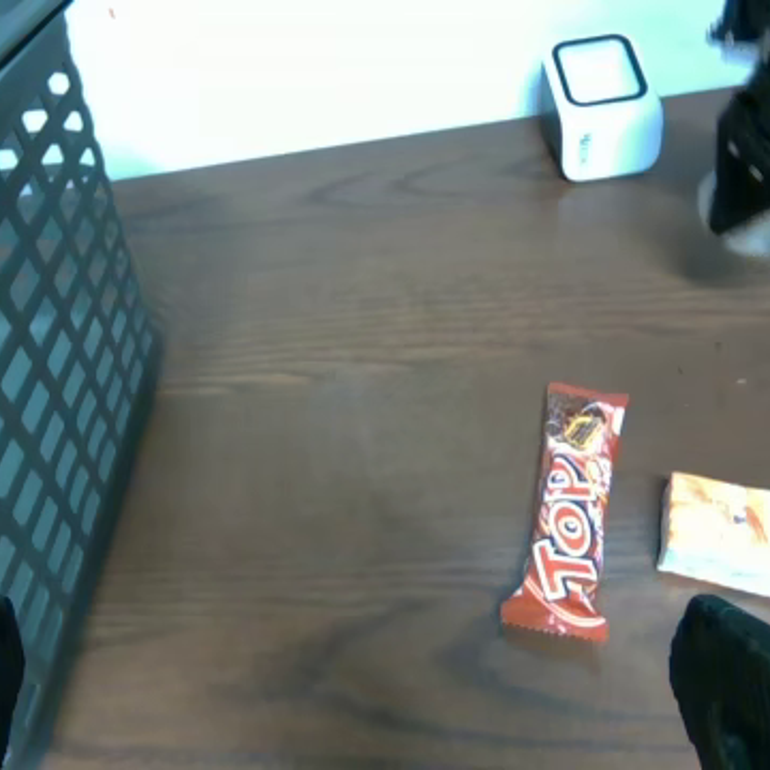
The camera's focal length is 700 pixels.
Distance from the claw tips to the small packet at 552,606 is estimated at 11.9 in.
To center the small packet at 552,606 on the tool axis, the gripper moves 4.4 in to the right and 7.5 in down.
